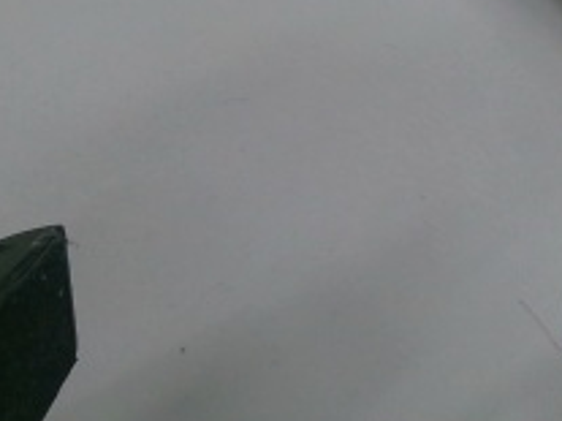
Which of point <435, 229> and point <104, 52> is the camera farther from?
Answer:
point <104, 52>
Estimate how far from the lens point <395, 229> is.
Answer:
roughly 15.3 cm
Tell me how far into the scene point <400, 191> sits, measured from the camera.
Answer:
roughly 15.8 cm
Give an estimate of the distance between point <435, 229> and point <538, 96>.
Answer:
roughly 5.4 cm
what is distance between point <400, 191> and point <283, 112>
Answer:
roughly 4.1 cm
How much distance separates the camera from point <226, 88>?
Answer:
roughly 17.6 cm
